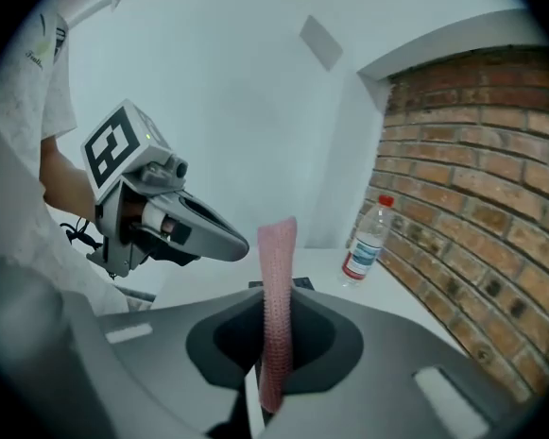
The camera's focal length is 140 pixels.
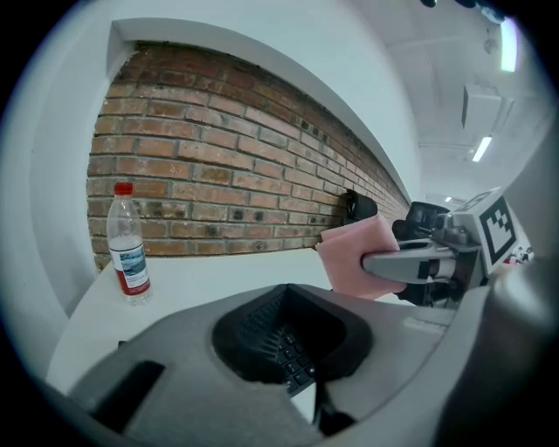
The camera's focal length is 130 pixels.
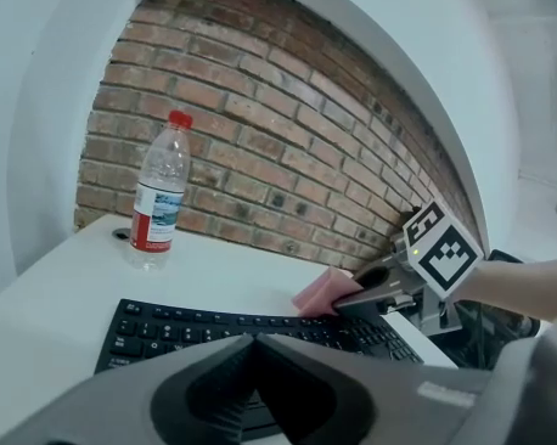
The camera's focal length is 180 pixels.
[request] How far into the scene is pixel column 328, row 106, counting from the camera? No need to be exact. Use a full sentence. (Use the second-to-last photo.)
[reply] The camera sees pixel column 328, row 106 at a depth of 18 inches.
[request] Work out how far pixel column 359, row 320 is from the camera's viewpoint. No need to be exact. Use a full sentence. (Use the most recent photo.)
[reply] Relative to the camera, pixel column 359, row 320 sits at a depth of 11 inches.
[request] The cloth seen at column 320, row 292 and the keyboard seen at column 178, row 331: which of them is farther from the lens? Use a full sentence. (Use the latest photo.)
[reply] Ranking the cloth seen at column 320, row 292 and the keyboard seen at column 178, row 331 by depth, the farther comes out as the cloth.
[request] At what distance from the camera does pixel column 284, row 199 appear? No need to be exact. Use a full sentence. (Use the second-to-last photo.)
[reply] Measured from the camera, pixel column 284, row 199 is 21 inches away.
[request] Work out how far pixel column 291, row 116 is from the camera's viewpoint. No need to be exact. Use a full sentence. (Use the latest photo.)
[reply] The camera is separated from pixel column 291, row 116 by 18 inches.
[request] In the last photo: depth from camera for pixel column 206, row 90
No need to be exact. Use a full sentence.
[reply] The z-distance from the camera to pixel column 206, row 90 is 14 inches.
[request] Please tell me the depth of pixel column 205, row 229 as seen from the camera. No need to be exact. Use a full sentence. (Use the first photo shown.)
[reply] Pixel column 205, row 229 lies at roughly 5 inches from the camera.
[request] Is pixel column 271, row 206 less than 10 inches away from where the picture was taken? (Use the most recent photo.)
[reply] no
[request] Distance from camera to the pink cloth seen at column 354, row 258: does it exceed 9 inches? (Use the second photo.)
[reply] no
